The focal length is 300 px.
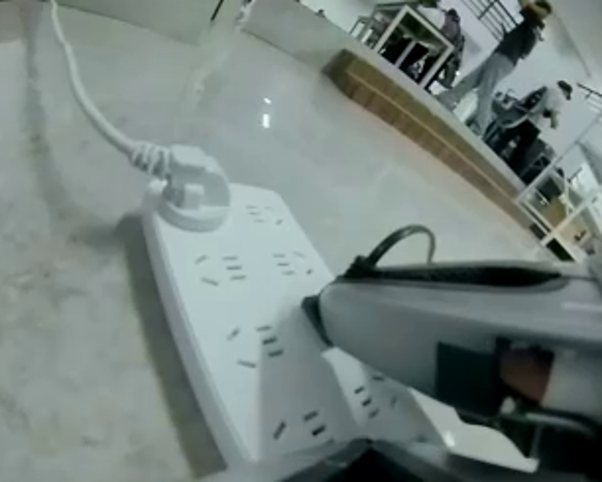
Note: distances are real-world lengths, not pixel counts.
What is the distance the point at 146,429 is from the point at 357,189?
342mm

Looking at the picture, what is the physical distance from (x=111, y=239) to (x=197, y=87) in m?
0.33

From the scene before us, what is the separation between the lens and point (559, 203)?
81.98 inches

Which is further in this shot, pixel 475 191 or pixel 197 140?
pixel 475 191

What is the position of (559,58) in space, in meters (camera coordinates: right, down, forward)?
(5.644, -4.609, 4.833)

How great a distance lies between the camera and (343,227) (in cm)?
27.6

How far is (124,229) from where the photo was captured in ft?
0.50

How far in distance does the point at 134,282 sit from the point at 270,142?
0.26 metres

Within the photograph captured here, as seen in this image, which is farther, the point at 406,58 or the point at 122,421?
the point at 406,58

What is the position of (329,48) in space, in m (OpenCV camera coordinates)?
(0.135, -1.169, 1.665)

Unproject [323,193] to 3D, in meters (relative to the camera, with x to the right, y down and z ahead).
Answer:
(0.023, -0.050, 0.312)

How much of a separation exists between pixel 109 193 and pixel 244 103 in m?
0.32

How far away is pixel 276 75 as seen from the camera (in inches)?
31.04

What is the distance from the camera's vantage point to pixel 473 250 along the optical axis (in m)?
0.48

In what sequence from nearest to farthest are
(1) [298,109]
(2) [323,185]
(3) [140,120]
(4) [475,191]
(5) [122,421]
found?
(5) [122,421] → (3) [140,120] → (2) [323,185] → (1) [298,109] → (4) [475,191]

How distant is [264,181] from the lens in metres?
0.27

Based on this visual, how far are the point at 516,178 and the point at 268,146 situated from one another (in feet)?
9.45

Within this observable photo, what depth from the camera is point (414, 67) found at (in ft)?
12.19

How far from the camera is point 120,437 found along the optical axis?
8.0cm

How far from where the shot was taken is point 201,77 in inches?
17.23

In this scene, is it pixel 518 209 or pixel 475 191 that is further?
pixel 518 209

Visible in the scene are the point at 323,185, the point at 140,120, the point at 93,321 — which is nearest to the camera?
the point at 93,321

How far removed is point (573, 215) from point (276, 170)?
9.223 feet
